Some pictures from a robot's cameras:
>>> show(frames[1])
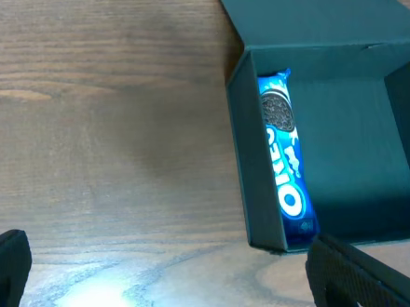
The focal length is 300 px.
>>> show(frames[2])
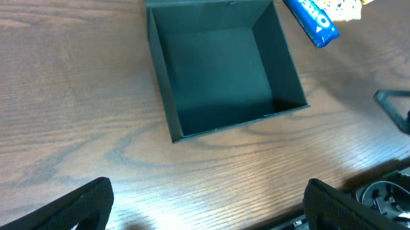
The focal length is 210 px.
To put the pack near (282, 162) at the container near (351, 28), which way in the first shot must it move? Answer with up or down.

Up.

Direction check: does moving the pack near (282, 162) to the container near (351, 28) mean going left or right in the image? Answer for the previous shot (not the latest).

Right.

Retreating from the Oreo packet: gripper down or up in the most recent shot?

Down.

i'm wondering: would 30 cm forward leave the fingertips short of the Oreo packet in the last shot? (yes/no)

Yes.

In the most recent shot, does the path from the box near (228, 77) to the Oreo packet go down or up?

Up.

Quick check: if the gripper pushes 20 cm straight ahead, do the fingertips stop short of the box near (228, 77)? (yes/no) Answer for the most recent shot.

Yes.

